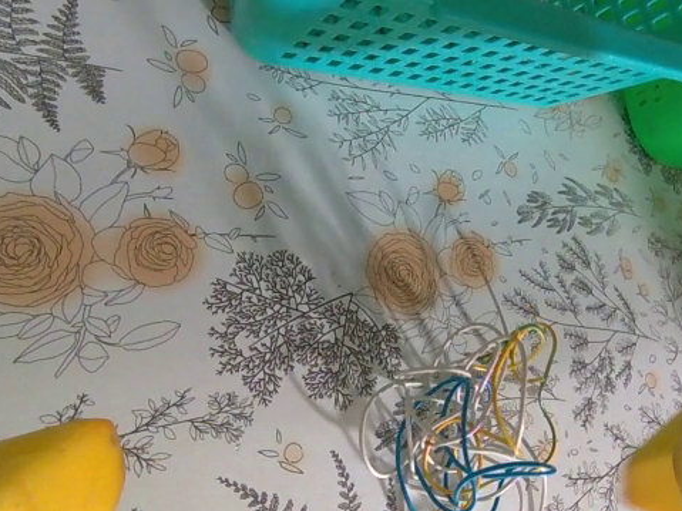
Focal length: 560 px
Query: What distance is the spot at pixel (261, 471) from the camera at? Report lengths in m. Return JSON.
Result: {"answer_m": 0.205}
Query: Tell me if the spot at pixel (224, 330) is beyond 0.091m from the camera. Return JSON.
Result: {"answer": true}
Query: Range to the spot at pixel (413, 303)? Report lengths in m. Return JSON.
Result: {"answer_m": 0.251}
Query: What is the depth value of the spot at pixel (190, 123)? Report lengths in m. Return JSON.
Result: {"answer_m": 0.226}
Query: Which one is closer up, the spot at pixel (151, 212) or the spot at pixel (486, 266)? Return JSON.
Result: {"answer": "spot at pixel (151, 212)"}
Query: Where along the depth axis is the spot at pixel (507, 199), counting from the camera? Report lengths in m. Return JSON.
Result: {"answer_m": 0.294}
Query: From the spot at pixel (261, 471), how far is the spot at pixel (151, 212)? Report lengths in m. Return JSON.
Result: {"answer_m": 0.103}
